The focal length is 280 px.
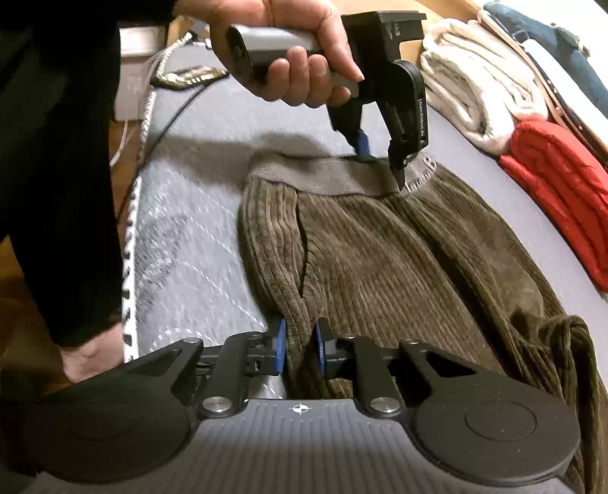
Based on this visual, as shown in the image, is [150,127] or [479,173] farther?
[479,173]

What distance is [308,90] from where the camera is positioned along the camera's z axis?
0.764ft

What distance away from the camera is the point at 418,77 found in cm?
22.6

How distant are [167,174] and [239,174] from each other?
0.071 metres

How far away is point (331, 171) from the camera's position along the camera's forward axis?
30.1 centimetres

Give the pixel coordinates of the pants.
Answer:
(380, 266)

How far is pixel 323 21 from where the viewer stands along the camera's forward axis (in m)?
0.190

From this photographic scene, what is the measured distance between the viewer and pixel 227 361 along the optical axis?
7.9 cm

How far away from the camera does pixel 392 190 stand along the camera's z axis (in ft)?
1.013

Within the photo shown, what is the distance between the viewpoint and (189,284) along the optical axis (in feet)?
0.568

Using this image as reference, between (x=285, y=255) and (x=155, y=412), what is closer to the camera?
(x=155, y=412)

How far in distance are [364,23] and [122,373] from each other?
31.2 cm

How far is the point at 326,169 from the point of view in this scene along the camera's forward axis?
0.301 m

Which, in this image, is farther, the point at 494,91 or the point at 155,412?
the point at 494,91

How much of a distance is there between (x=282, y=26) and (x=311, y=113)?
256 millimetres

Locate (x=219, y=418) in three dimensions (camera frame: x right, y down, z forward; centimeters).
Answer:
(-1.8, 3.4, 5.1)

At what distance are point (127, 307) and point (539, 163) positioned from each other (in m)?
1.011

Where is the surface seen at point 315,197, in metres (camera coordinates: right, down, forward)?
(0.011, -0.055, 0.258)
